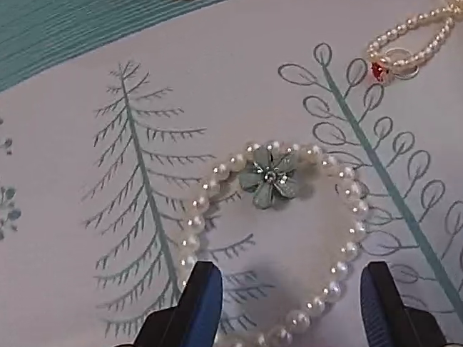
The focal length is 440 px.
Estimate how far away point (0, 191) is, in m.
0.165
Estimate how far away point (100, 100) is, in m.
0.185
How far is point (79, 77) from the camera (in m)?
0.193
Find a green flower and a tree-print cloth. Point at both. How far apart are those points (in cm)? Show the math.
Green flower: at (266, 176), depth ≈ 16.0 cm
Tree-print cloth: at (44, 108), depth ≈ 18.5 cm
Difference across the image ≈ 11.3 cm
Depth difference = 18.5 − 16.0 = 2.5 cm
Distance = √(difference across the image² + depth difference²) = √(11.3² + 2.5²) = 11.6 cm
